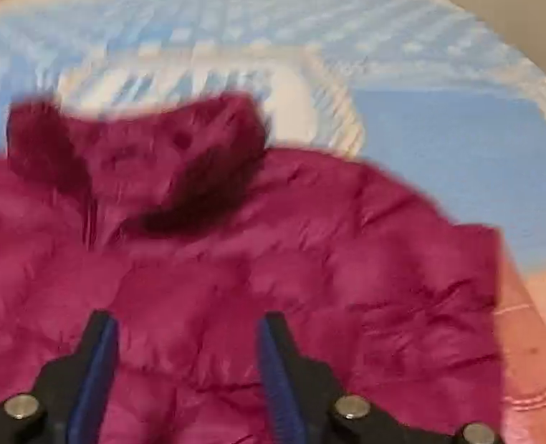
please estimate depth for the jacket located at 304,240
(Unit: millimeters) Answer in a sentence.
It's about 238mm away.
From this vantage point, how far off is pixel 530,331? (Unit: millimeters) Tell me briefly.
237mm or so.
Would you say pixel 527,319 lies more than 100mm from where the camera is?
Yes.
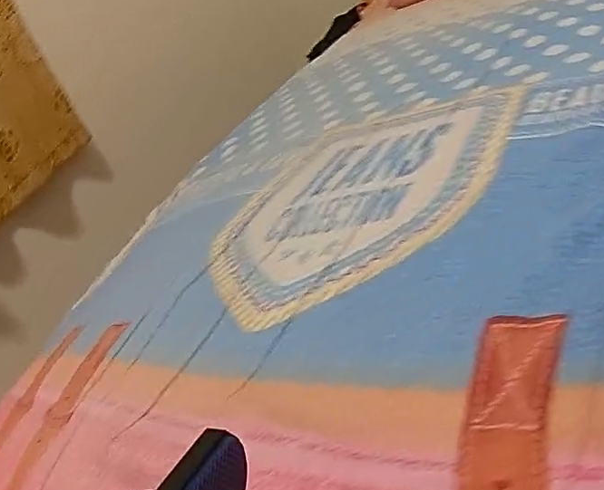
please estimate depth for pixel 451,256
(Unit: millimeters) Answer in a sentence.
It's about 372mm away.
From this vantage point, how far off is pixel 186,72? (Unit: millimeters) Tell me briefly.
1895mm or so.
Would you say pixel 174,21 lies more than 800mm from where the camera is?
Yes.
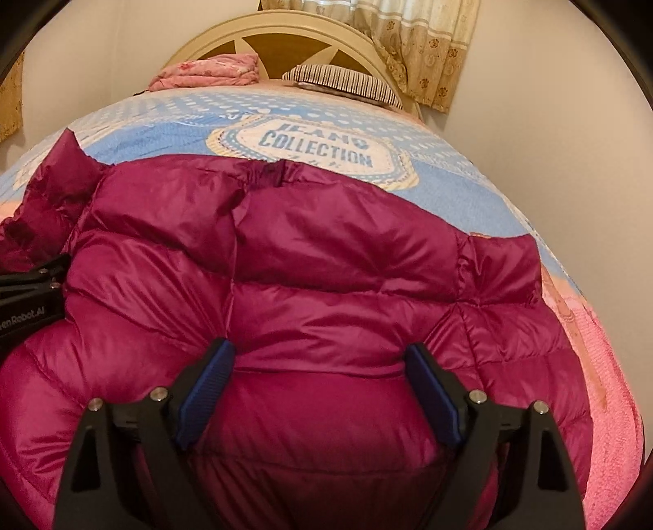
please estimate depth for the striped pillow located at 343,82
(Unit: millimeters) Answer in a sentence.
It's about 995mm away.
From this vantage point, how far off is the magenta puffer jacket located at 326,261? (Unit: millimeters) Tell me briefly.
115mm or so.
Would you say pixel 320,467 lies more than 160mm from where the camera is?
No.
